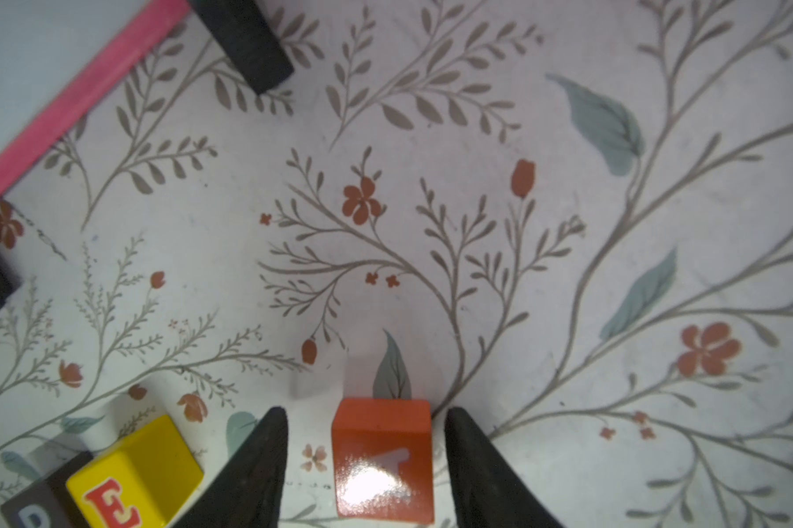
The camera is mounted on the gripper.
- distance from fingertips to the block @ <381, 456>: 1.0 cm
